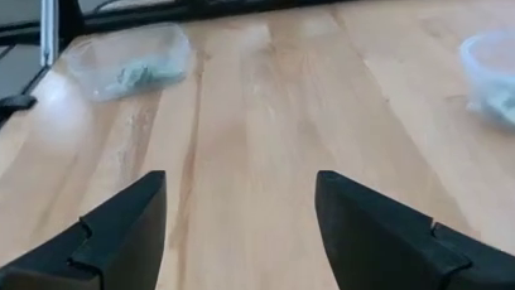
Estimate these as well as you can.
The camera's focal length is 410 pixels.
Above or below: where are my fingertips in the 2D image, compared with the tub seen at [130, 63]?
Below
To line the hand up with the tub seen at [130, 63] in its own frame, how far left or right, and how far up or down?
Left by 9.4 cm, down by 5.7 cm
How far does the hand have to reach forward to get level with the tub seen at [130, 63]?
38.3 cm
